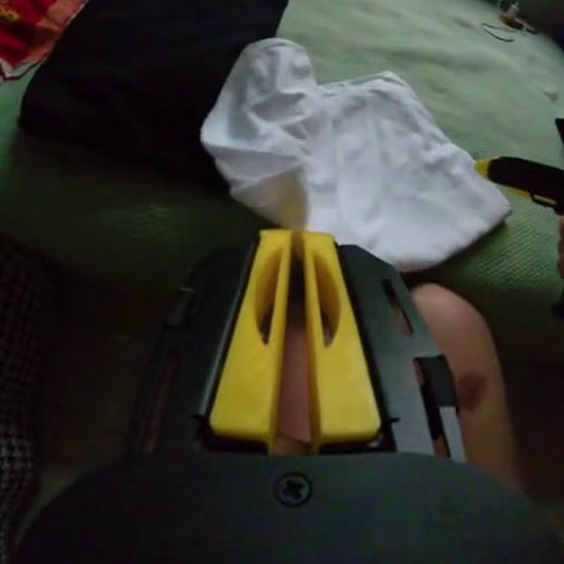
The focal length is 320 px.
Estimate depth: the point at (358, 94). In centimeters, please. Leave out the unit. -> 40.6
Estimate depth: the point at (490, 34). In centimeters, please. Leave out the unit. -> 69.6
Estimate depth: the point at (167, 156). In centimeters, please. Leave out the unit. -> 31.6
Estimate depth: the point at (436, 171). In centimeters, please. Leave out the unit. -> 37.8
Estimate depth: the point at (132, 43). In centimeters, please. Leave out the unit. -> 29.3
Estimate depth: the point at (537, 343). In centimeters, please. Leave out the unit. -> 39.4
